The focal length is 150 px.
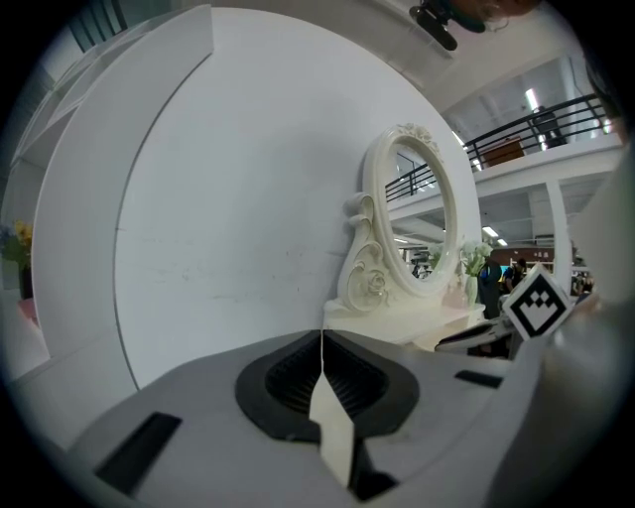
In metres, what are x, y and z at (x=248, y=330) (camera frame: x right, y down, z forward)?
(-0.176, 0.194, 0.331)

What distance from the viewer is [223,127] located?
1.014 ft

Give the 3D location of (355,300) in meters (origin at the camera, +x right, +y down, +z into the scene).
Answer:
(0.095, 0.119, 0.368)

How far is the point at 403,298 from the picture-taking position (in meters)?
0.425

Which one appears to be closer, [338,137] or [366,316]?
[366,316]

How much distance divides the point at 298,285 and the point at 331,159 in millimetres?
386

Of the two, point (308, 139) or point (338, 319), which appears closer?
point (338, 319)

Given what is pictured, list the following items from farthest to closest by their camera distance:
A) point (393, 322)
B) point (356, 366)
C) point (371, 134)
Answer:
point (371, 134), point (393, 322), point (356, 366)

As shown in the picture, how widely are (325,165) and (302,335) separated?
1.477 ft

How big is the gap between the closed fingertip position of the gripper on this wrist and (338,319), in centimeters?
27.2

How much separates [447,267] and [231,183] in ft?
2.684

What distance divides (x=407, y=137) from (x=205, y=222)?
75.0 centimetres

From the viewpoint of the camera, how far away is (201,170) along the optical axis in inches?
11.77

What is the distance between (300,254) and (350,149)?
389 millimetres

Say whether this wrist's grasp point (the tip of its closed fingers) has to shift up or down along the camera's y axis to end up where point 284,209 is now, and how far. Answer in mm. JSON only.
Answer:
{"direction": "up", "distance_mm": 167}

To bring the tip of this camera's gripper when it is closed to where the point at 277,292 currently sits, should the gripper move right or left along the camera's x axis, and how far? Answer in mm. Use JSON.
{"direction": "left", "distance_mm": 112}

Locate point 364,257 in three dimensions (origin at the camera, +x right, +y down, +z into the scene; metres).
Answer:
(0.119, 0.010, 0.379)

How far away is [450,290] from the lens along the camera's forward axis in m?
0.504

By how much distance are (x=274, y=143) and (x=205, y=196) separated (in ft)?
0.780

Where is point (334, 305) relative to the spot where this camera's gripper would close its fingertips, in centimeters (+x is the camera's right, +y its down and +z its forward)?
(3.2, 7.5, 25.0)

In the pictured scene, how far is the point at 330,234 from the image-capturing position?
41.0cm

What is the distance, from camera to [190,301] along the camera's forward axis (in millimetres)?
288

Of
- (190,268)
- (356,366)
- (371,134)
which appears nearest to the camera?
(356,366)

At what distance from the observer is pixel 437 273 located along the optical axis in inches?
20.35

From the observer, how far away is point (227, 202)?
325 millimetres

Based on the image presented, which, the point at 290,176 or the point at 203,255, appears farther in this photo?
the point at 290,176

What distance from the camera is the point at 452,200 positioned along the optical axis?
53.5 centimetres
